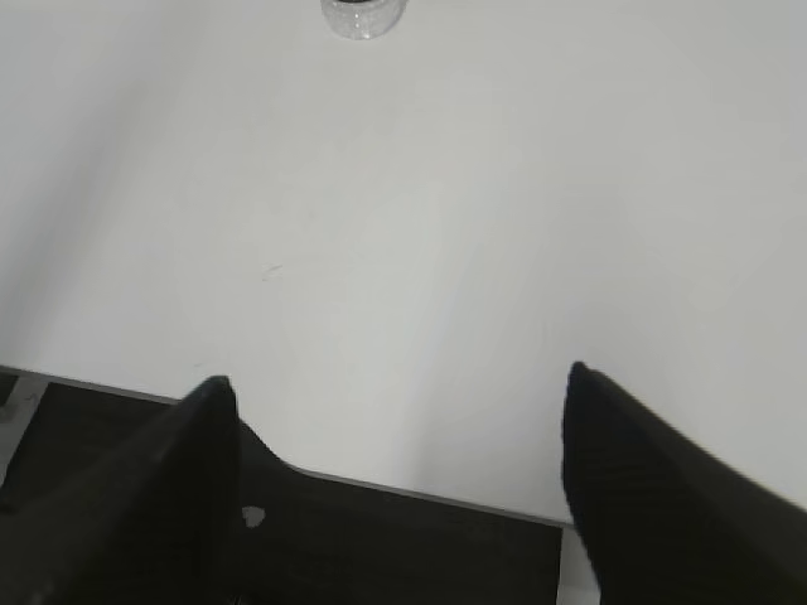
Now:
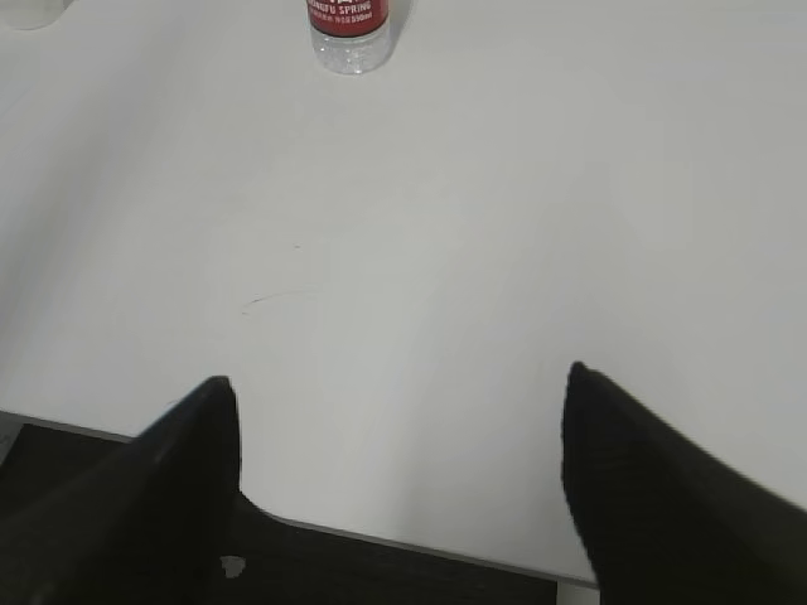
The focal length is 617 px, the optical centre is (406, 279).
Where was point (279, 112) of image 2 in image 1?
[289, 79]
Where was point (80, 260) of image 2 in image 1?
[102, 228]
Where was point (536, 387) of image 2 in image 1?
[541, 349]
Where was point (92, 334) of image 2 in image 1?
[118, 300]
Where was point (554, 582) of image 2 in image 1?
[559, 530]
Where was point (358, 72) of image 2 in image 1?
[367, 37]
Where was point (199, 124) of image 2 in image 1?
[212, 91]
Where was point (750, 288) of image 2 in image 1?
[749, 252]
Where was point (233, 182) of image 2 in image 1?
[247, 150]
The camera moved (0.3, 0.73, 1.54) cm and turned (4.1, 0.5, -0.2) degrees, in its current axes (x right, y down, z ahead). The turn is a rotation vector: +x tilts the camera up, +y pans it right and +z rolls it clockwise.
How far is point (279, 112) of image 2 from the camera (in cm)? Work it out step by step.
In image 1: (289, 79)
Lens distortion: small
With the camera's turn undone = (289, 79) rotated by (-4.1, -0.5, 0.2) degrees = (286, 126)
Disparity in y = 126 - 112 = 14 px
Pixels from centre = 126 - 279 = -153 px
Depth = (focal length * move down - pixels from centre * move ahead) / disparity = (617 * 0.73 - (-153) * 1.54) / 14 = (450.41 - (-235.62)) / 14 = 686.03 / 14 = 49.0 cm
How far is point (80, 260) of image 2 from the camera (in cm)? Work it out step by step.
In image 1: (102, 228)
Lens distortion: small
With the camera's turn undone = (102, 228) rotated by (-4.1, -0.5, 0.2) degrees = (96, 271)
Disparity in x = 96 - 80 = 16 px
Pixels from centre = 96 - 406 = -310 px
Depth = (focal length * move right - pixels from centre * move ahead) / disparity = (617 * 0.3 - (-310) * 1.54) / 16 = (185.1 - (-477.4)) / 16 = 662.5 / 16 = 41.4 cm
